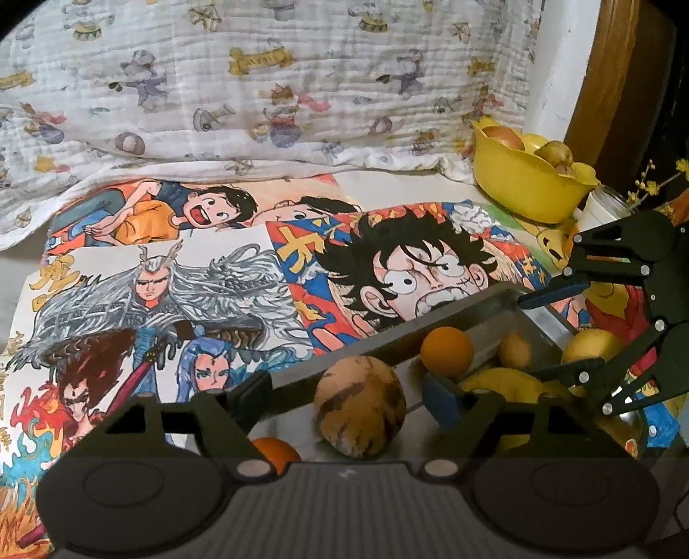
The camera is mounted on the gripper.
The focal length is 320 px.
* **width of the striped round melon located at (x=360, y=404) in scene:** 4.7 cm.
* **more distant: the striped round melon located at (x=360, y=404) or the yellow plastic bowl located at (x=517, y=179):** The yellow plastic bowl.
